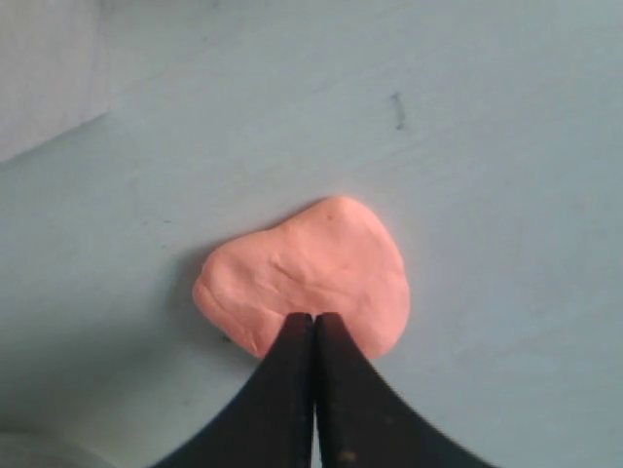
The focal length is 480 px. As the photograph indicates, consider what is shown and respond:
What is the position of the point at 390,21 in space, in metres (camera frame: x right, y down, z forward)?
(0.021, -0.051, 0.129)

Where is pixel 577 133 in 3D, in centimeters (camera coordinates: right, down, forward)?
(7.7, -2.3, 13.9)

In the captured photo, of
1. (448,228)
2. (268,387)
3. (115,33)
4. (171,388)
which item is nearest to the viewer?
(268,387)

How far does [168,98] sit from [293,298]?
0.223 feet

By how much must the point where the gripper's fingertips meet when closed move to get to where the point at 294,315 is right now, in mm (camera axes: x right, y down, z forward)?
(-5, -10, -6)

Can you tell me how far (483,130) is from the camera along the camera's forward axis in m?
0.139

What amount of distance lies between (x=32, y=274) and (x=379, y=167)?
114mm

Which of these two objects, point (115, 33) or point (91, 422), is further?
point (91, 422)

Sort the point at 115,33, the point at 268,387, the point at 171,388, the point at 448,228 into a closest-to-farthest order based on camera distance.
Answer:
1. the point at 268,387
2. the point at 115,33
3. the point at 448,228
4. the point at 171,388

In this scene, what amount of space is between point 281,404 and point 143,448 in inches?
5.14

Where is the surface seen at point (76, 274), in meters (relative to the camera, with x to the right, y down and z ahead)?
(-0.074, 0.019, 0.154)

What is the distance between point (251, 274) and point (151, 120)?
53mm

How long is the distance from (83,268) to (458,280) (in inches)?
4.71

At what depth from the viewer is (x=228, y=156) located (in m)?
0.141

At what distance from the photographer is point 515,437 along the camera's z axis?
0.588ft

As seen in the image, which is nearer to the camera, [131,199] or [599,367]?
[131,199]

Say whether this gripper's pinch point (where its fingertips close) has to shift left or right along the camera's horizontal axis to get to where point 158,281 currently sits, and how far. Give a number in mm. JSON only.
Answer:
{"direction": "left", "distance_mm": 50}

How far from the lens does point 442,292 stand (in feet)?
0.515

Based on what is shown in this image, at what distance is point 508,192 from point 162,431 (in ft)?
0.479

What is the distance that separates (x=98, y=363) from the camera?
166 millimetres

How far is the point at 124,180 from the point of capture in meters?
0.143

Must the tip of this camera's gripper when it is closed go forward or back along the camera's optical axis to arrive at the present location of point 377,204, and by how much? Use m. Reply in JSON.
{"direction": "forward", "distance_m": 0.026}

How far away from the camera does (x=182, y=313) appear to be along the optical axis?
0.523 feet

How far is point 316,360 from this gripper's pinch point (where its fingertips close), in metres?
0.022

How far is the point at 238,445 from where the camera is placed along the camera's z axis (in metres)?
0.065

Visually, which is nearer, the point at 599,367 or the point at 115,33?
the point at 115,33

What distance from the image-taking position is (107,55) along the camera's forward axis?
0.130m
